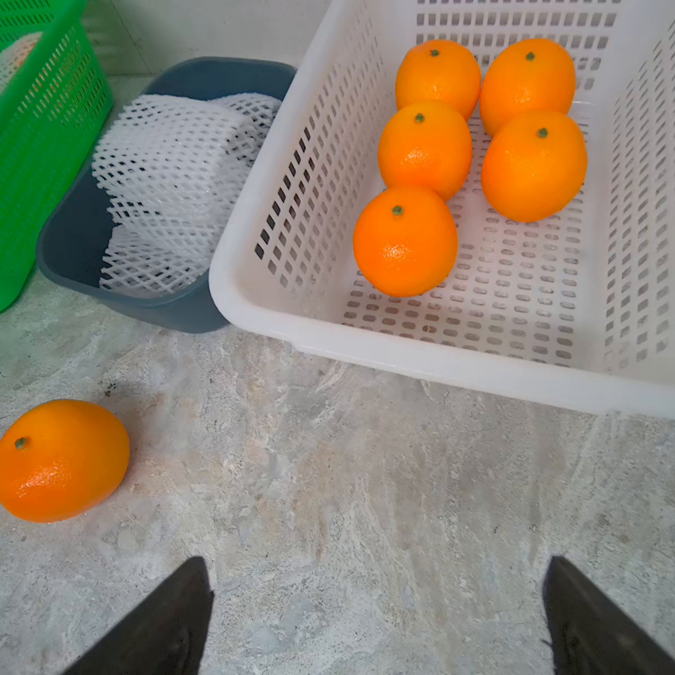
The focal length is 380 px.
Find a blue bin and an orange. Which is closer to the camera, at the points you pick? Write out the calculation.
Blue bin: at (74, 237), depth ≈ 31.4 cm
Orange: at (59, 462), depth ≈ 24.0 cm
Comparison: 24.0 < 31.4
Answer: orange
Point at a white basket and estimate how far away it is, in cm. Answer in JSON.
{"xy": [625, 296], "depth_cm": 24.7}
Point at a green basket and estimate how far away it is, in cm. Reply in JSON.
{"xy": [14, 142], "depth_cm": 33.9}
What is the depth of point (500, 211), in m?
0.304
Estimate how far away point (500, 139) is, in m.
0.286
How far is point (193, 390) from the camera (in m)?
0.305
